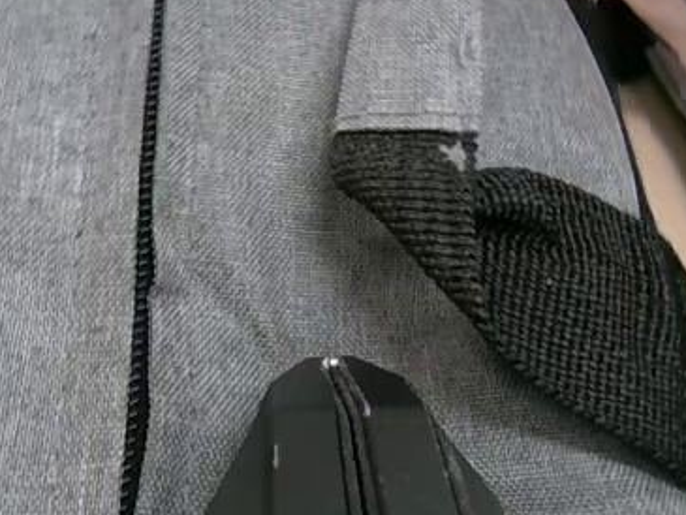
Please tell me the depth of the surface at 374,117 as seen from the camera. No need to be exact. Somewhere near 11 centimeters.
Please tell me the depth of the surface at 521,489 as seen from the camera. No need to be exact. Somewhere near 10 centimeters.
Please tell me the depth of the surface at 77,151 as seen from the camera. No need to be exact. Somewhere near 11 centimeters.
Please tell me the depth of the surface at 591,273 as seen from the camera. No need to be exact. Somewhere near 11 centimeters.
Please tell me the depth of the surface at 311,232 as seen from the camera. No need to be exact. Somewhere near 11 centimeters.
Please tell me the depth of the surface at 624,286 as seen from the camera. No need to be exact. Somewhere near 11 centimeters.
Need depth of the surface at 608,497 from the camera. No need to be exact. I'd say 10 centimeters.
